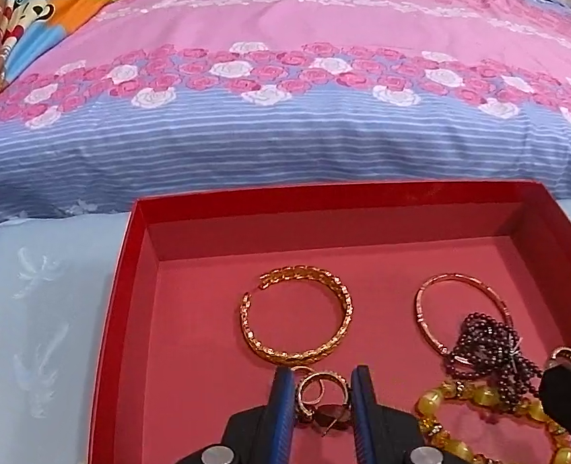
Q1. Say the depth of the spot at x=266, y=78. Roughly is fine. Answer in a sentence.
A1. Its depth is about 33 centimetres.

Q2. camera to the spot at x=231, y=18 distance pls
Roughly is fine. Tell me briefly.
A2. About 46 centimetres.

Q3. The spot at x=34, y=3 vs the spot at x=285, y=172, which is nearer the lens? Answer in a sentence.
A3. That's the spot at x=285, y=172.

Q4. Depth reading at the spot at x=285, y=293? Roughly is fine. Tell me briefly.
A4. Estimated at 22 centimetres.

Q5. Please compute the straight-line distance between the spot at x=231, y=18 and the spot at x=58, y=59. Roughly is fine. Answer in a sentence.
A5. I'd say 21 centimetres.

